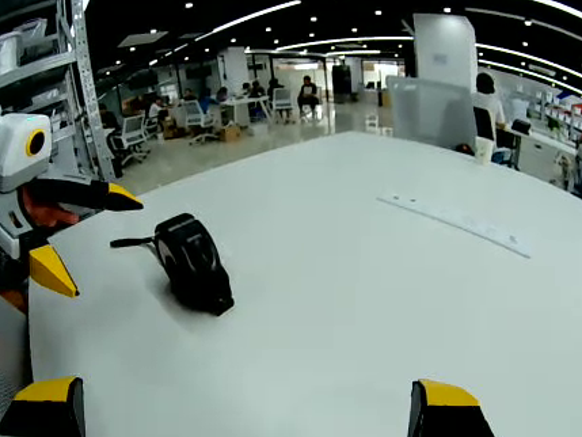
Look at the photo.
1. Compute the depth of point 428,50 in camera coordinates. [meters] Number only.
3.810
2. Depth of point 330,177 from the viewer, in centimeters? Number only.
62.1
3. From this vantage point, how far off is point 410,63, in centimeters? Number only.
455.0
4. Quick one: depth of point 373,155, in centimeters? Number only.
79.6
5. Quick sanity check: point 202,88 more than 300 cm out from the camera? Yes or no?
Yes
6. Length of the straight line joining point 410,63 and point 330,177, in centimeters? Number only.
535.1
